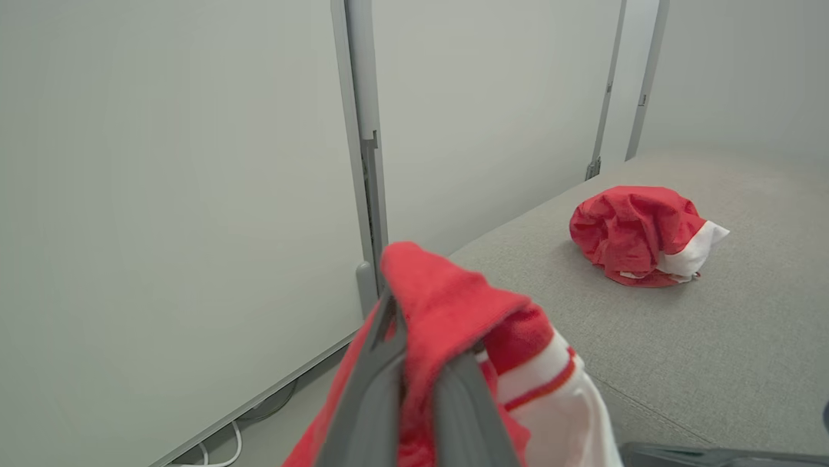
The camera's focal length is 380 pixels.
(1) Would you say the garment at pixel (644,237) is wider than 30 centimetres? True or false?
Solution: false
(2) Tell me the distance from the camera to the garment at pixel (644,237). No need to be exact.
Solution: approx. 43 centimetres
